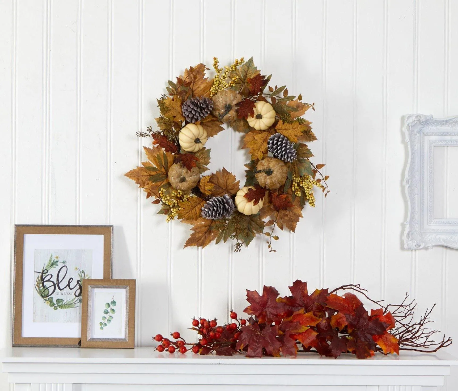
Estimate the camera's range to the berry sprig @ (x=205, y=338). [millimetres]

1784 millimetres

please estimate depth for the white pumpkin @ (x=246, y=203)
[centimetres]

183.9 centimetres

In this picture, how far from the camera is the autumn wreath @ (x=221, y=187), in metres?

1.884 metres

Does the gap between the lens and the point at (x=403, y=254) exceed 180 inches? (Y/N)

N

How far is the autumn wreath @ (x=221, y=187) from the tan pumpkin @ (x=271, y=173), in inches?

6.5 inches

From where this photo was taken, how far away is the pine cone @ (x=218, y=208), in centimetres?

182.0 centimetres

